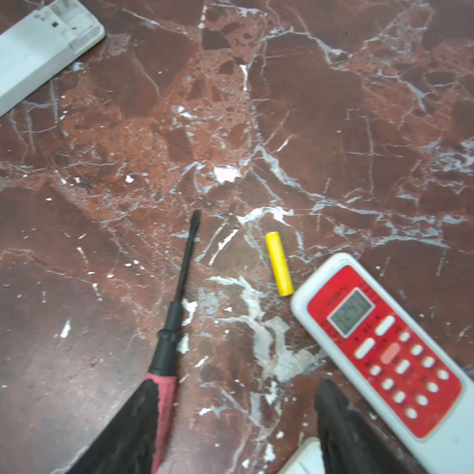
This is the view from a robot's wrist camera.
Which edge of the image, left or right, should be trimmed inward to remove the screwdriver at (168, 341) while keeping the red remote at (398, 360)?
a) right
b) left

b

Which horizontal direction in the camera image points from the screwdriver at (168, 341) toward the red remote at (398, 360): left or right?
a) right
b) left

a

